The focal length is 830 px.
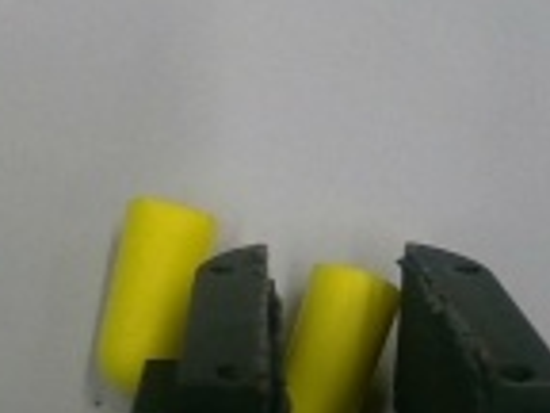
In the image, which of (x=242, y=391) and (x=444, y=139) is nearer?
(x=242, y=391)

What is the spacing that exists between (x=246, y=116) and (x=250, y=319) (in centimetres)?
5.0

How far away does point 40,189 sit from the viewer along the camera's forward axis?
11.9 cm

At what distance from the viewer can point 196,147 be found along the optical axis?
12.2cm

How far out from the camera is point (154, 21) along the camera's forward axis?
0.13 m

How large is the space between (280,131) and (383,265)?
0.03 metres

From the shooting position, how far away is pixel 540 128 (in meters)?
0.12

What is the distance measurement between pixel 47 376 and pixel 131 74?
0.05m

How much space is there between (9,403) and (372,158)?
6.1 centimetres

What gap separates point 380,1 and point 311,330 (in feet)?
0.21

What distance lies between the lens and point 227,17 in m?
0.13

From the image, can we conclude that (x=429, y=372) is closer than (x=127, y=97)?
Yes

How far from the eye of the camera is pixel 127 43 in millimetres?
129

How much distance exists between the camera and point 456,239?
11.7cm

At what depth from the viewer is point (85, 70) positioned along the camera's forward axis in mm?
127

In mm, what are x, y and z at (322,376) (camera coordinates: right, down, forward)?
(5, 19, 89)

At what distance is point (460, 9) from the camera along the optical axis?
13.2cm

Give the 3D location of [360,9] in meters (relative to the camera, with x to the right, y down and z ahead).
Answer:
(0.013, -0.031, 0.132)

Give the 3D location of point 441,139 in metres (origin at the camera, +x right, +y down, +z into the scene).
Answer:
(0.024, -0.010, 0.123)

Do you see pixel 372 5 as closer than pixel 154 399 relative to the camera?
No

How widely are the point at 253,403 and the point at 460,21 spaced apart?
3.24 inches
